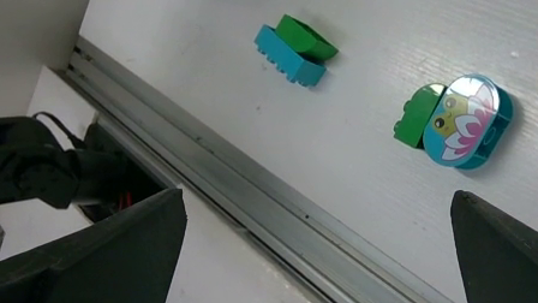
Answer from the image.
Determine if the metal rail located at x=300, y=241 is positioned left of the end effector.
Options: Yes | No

Yes

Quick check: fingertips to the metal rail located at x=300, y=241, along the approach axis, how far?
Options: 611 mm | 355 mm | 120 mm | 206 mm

120 mm

